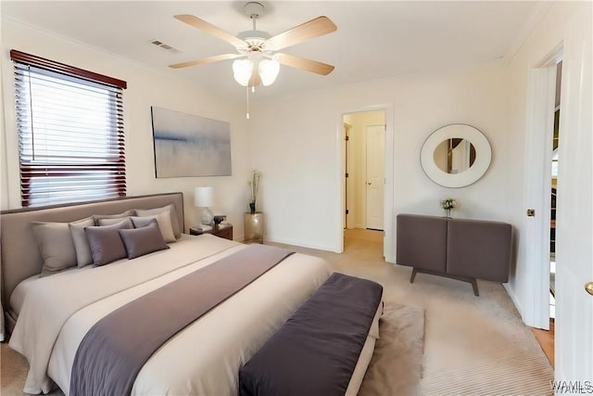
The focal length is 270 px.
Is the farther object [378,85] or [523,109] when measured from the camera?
[378,85]

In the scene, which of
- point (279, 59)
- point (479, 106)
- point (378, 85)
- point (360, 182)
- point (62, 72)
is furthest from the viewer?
point (360, 182)

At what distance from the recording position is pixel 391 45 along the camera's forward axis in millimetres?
2723

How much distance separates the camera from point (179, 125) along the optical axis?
3709mm

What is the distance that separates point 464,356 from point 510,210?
181 cm

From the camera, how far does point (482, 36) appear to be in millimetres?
2533

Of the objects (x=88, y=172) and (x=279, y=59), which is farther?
(x=88, y=172)

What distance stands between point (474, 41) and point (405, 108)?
110 centimetres

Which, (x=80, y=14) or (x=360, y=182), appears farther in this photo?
(x=360, y=182)

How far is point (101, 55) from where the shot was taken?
2.85 meters

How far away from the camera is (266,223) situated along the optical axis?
508 centimetres

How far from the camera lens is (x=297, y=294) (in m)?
1.96

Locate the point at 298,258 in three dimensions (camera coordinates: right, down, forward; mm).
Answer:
(21, 550, 2506)

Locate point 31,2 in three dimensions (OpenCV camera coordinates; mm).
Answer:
(-1956, -1446, 2029)

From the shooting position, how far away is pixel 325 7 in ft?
6.82

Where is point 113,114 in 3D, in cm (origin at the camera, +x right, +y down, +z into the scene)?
(-202, -92, 303)

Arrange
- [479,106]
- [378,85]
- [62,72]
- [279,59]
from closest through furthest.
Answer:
[279,59], [62,72], [479,106], [378,85]

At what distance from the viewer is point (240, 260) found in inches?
93.0

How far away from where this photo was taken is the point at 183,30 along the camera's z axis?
2.40 meters

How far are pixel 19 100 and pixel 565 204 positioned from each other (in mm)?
3932

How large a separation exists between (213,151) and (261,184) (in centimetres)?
112

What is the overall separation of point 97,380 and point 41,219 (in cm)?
173

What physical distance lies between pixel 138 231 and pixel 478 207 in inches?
147
